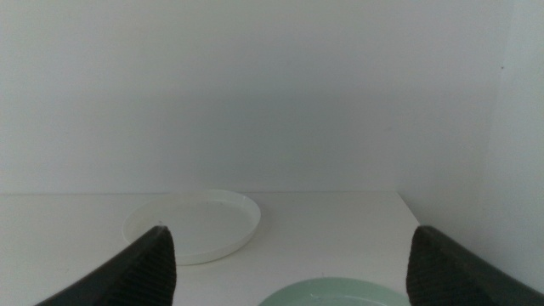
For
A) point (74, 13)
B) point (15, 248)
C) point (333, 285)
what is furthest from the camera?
point (74, 13)

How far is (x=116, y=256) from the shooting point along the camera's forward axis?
3.78 inches

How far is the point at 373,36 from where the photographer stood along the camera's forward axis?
593 mm

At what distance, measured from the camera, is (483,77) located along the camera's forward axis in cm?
61.8

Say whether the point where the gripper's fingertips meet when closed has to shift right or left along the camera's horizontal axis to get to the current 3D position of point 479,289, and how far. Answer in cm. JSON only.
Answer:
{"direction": "right", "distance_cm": 3.7}

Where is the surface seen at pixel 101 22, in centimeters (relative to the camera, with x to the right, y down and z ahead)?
(-25.5, -19.4, 57.8)

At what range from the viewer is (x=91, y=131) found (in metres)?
0.627

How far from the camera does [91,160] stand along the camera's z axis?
25.29 inches

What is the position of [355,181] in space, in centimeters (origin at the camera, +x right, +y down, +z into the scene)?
(14.7, 5.2, 67.6)

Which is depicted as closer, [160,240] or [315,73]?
[160,240]

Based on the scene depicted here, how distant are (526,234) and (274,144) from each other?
15.95 inches

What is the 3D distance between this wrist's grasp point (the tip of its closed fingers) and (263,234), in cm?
42.8

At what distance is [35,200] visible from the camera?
60.0cm

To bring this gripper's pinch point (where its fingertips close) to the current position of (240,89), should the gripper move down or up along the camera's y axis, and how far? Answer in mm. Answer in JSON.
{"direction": "up", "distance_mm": 132}

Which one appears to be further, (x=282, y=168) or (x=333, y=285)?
(x=282, y=168)

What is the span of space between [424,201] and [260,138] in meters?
0.316

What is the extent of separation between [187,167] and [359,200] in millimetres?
297

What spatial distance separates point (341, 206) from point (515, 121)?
29.4cm

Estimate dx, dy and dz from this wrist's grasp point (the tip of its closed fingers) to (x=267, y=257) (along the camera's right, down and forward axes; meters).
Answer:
(-0.013, 0.102, 0.367)

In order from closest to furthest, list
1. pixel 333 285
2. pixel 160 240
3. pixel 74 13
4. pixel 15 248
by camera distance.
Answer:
pixel 160 240, pixel 333 285, pixel 15 248, pixel 74 13

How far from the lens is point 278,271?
46.1 centimetres

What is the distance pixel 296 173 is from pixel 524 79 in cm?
37.2

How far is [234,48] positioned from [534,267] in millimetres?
547

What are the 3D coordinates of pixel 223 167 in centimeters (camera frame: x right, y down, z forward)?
(-8.3, 2.6, 66.4)

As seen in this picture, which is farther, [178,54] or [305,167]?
[305,167]

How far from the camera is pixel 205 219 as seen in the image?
569 mm

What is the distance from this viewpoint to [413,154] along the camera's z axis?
0.661m
